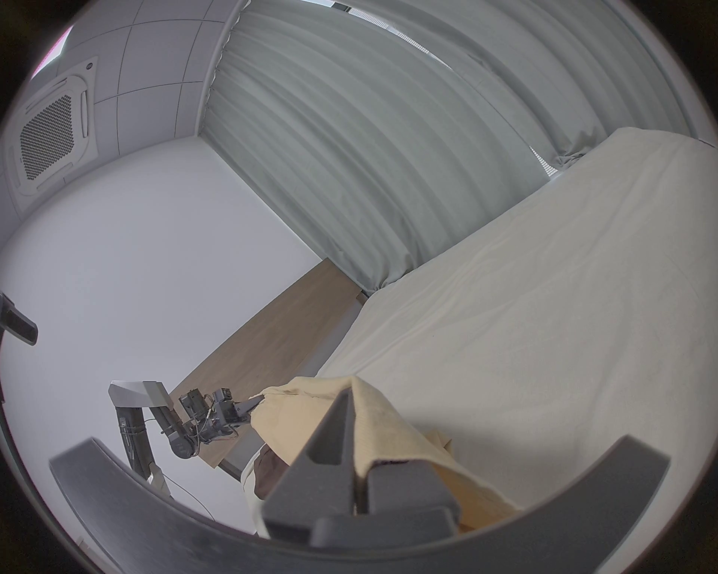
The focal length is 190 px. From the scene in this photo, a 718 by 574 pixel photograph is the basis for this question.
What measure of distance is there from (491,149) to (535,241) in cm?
57.9

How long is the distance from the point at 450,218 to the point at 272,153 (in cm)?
134.9

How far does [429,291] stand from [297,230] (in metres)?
1.170

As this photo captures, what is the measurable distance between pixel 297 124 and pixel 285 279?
3.498 feet

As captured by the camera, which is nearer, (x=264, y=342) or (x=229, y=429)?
(x=229, y=429)

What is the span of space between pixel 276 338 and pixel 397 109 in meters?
1.409

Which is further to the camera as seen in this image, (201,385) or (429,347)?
(201,385)

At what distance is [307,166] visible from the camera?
1.187 metres

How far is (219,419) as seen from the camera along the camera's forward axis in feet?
1.175

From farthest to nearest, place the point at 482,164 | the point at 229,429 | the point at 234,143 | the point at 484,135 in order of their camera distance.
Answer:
the point at 234,143 → the point at 482,164 → the point at 484,135 → the point at 229,429

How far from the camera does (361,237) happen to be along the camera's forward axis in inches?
52.81

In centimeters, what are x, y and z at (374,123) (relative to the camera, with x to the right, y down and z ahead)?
(8.8, -88.5, 85.5)

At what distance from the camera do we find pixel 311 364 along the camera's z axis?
3.572ft

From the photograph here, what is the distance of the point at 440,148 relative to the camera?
804mm

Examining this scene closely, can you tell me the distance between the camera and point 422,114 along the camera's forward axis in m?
0.732

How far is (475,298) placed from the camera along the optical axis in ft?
1.716

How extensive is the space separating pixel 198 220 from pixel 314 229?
0.903 metres

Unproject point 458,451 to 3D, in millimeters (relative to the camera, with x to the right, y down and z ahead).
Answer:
(159, 261, 229)

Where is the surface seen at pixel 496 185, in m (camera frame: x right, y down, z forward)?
(0.698, -0.516, 0.781)

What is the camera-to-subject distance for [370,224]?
1.251 metres

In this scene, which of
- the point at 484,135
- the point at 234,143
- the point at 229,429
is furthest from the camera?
the point at 234,143

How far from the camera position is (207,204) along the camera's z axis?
1220 mm

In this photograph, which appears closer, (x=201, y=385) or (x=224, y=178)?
(x=201, y=385)
